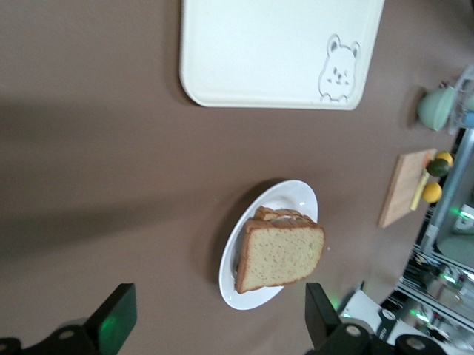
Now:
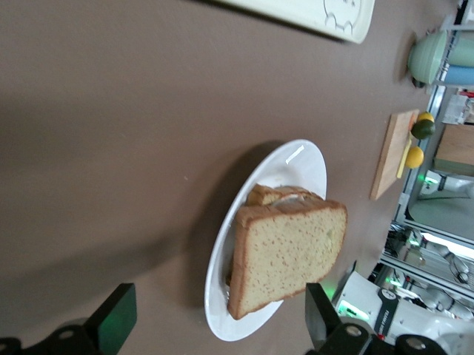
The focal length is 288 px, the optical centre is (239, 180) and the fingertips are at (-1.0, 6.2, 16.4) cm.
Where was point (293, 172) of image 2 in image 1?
[291, 200]
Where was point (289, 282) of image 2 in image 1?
[278, 275]
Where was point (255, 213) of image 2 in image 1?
[255, 224]
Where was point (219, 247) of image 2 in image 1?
[230, 244]
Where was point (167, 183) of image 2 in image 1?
[204, 201]
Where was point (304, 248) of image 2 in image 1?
[290, 252]
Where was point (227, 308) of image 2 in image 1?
[234, 286]
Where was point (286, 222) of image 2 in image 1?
[277, 233]
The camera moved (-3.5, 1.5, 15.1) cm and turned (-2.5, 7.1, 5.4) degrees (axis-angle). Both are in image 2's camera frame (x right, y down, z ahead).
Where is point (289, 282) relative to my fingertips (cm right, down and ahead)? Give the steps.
Same point in image 1: (278, 275)
Lens distortion: small
With the camera's turn undone = (278, 275) rotated by (2.5, -7.1, -5.4) degrees = (250, 258)
Shift in x = 250 - 289 = -39 px
Pixels from centre = 250 - 239 = 11 px
Depth = (focal length × move right - pixels from centre × move ahead) / shift = (288 × (-3.5) - 11 × 15.1) / (-39) = (-1008 - 166.1) / (-39) = -1174.1 / (-39) = 30.1 cm
Right of the camera ≈ 5.4 cm
Down from the camera ≈ 10.7 cm
From the fingertips = (right, down, depth) - fingertips = (5.4, 10.7, 30.1) - (-1.0, 6.2, 16.4) = (6.4, 4.5, 13.7) cm
Is that point where the fingertips would close? no
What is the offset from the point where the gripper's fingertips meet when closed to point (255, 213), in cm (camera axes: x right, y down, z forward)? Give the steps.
Same point in image 1: (255, 224)
Lens distortion: small
With the camera's turn undone = (255, 224) rotated by (2.5, -7.1, -5.4) degrees = (223, 211)
Shift in x = 223 - 255 = -32 px
Pixels from centre = 223 - 239 = -16 px
Depth = (focal length × move right - pixels from centre × move ahead) / shift = (288 × (-3.5) - (-16) × 15.1) / (-32) = (-1008 - (-241.6)) / (-32) = -766.4 / (-32) = 23.9 cm
Right of the camera = (x - centre x) × depth / focal length = (255 - 239) × 23.9 / 288 = 1.3 cm
Down from the camera = (y - centre y) × depth / focal length = (213 - 180) × 23.9 / 288 = 2.7 cm
From the fingertips = (right, down, depth) - fingertips = (1.3, 2.7, 23.9) - (-1.0, 6.2, 16.4) = (2.3, -3.5, 7.5) cm
Is that point where the fingertips would close? no
